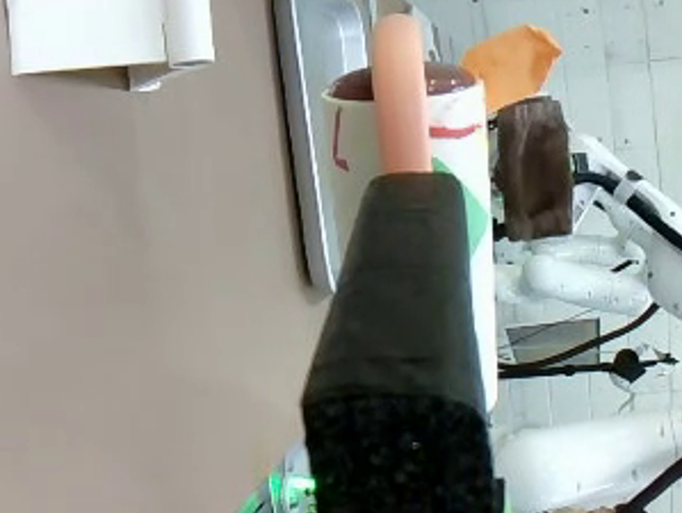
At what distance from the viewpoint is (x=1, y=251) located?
39.6 centimetres

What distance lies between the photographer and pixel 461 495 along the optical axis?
88 mm

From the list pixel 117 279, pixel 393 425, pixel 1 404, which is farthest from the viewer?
pixel 117 279

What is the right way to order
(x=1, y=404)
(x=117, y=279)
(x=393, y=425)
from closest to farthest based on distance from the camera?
1. (x=393, y=425)
2. (x=1, y=404)
3. (x=117, y=279)

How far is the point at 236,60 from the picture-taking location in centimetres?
71.8

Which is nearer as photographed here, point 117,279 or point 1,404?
point 1,404

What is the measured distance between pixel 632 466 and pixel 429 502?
100.3cm

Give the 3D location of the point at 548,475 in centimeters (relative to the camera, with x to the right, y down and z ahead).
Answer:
(26.0, 27.4, 99.2)

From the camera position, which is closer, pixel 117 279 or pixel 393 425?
pixel 393 425

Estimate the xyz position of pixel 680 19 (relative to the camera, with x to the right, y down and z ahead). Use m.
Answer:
(1.557, -1.099, 3.495)

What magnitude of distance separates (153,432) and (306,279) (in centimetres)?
35.4

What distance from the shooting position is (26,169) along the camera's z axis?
1.380 feet

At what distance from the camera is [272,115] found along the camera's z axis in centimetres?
79.9

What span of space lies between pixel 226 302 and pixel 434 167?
0.51 meters

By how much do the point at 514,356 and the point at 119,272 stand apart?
2334mm

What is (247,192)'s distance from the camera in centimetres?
72.3

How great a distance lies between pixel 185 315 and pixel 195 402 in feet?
0.21

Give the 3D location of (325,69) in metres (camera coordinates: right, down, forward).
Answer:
(-0.020, -0.225, 0.979)

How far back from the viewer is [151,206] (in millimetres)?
555

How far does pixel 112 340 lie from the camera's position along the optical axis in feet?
1.62

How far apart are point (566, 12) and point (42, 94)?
11.703 feet

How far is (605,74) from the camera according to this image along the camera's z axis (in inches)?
143.15
